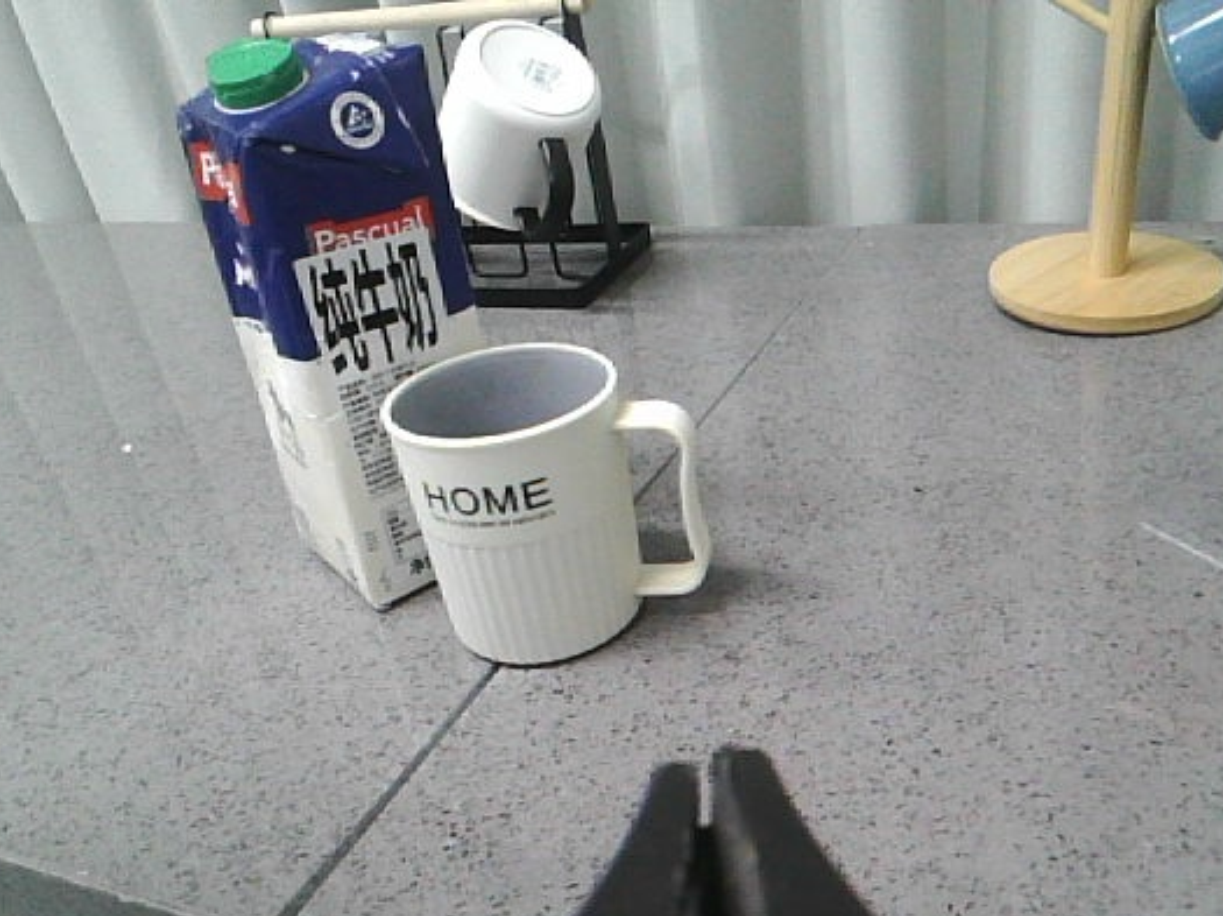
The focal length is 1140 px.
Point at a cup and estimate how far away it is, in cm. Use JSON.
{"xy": [509, 467], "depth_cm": 35.3}
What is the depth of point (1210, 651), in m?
0.36
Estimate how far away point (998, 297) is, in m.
0.63
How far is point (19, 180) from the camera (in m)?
1.11
